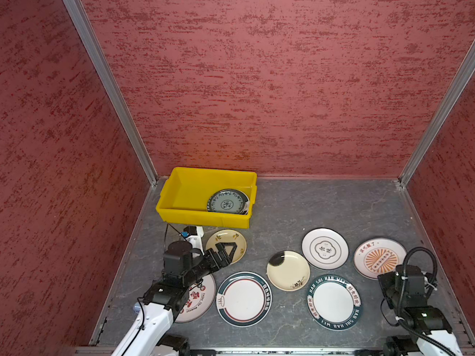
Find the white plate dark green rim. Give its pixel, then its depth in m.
(244, 210), 1.097 m
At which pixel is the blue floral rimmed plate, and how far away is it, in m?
(222, 201), 1.138 m
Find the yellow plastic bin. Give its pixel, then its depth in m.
(186, 193), 1.183 m
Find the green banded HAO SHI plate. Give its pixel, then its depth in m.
(334, 302), 0.874 m
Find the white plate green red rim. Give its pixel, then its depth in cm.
(244, 299), 86.9 cm
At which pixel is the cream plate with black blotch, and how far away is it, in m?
(287, 271), 0.938 m
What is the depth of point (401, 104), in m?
1.00
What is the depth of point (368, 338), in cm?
80.5
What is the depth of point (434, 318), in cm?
57.8
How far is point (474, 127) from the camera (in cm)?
87.4
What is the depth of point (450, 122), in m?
0.98
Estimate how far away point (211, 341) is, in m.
0.80
